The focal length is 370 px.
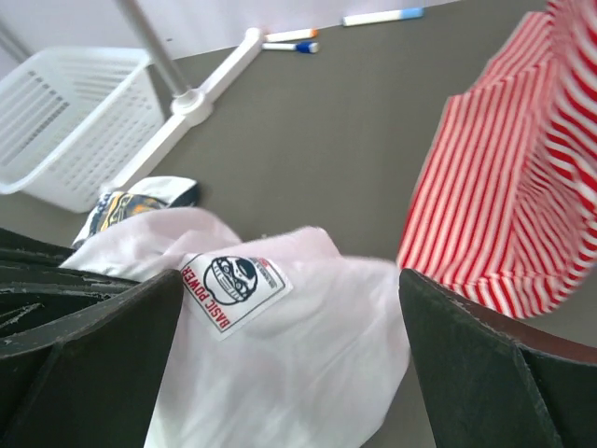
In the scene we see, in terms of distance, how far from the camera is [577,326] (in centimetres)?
25.6

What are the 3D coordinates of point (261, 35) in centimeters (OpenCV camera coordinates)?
(-6.2, -32.1, 61.1)

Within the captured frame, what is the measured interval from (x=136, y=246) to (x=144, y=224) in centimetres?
1.4

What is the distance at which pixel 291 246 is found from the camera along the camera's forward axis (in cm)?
19.1

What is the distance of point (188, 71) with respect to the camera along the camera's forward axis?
26.16 inches

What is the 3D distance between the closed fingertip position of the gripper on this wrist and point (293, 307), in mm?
19

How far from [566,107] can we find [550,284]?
4.84 inches

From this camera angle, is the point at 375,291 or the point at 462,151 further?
the point at 462,151

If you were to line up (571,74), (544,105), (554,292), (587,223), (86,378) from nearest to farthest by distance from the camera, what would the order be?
1. (86,378)
2. (571,74)
3. (587,223)
4. (554,292)
5. (544,105)

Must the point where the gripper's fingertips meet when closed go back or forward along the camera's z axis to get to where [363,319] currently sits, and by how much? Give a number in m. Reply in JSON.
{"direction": "forward", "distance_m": 0.030}

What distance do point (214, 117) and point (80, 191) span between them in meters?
0.21

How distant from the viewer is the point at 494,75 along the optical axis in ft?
1.34

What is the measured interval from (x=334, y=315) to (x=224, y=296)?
5.3 cm

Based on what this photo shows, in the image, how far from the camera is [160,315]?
12.6 centimetres

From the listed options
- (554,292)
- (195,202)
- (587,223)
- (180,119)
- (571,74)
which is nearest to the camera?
(571,74)

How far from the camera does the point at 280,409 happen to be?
167 millimetres

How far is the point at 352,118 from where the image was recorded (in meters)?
0.45

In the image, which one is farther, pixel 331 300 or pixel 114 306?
pixel 331 300

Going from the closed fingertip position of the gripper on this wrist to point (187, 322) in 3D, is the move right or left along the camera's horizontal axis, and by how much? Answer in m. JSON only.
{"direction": "left", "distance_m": 0.042}

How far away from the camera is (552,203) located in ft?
0.71

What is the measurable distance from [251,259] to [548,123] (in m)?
0.16

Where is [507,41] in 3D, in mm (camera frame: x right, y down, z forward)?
(255, -226, 440)

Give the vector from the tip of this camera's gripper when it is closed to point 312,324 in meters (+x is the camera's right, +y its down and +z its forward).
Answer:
(0.010, 0.024, 0.017)

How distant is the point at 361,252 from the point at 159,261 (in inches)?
9.09

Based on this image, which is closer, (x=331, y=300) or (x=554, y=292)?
(x=331, y=300)

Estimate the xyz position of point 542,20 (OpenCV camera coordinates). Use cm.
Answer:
(28.8, -24.4, 42.6)

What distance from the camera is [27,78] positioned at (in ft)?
2.14
